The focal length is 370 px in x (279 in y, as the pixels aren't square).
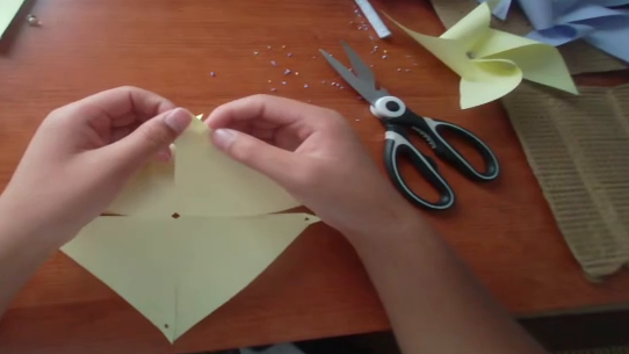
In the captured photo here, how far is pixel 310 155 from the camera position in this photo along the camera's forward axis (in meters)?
0.21

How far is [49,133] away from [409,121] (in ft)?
0.95

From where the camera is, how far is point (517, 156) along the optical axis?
0.41 meters

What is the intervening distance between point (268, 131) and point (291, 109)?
4.5 cm

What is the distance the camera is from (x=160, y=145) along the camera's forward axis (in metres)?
0.18

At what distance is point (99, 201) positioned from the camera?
0.16 m

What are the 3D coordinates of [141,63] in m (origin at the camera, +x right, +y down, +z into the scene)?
(-0.137, -0.121, 0.264)

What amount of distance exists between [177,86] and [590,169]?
387 mm

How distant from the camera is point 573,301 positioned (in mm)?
400

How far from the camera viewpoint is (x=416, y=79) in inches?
15.03

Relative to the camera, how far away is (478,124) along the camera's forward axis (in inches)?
15.69

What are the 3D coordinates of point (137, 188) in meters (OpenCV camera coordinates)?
(-0.113, 0.013, 0.228)

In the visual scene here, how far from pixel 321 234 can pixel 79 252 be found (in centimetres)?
17.9

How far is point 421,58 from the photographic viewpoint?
0.39 meters

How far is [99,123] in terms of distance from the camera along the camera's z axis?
173 mm

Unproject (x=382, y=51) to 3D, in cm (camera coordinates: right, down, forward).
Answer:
(6.7, -16.1, 37.2)
